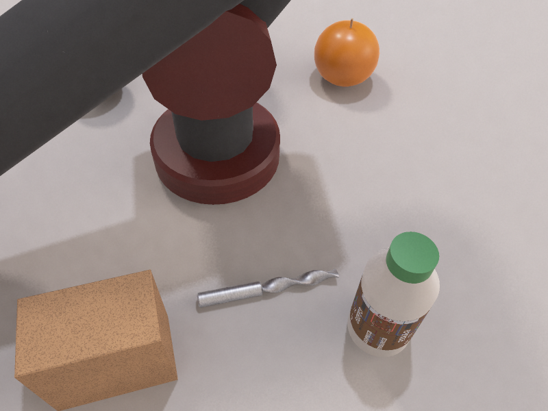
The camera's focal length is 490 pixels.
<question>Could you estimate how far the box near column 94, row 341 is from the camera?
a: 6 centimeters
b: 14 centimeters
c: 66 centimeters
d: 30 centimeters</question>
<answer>d</answer>
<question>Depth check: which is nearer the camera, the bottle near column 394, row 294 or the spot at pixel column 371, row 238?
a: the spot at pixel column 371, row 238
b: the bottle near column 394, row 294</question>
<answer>b</answer>
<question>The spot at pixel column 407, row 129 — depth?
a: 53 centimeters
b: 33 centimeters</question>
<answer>a</answer>
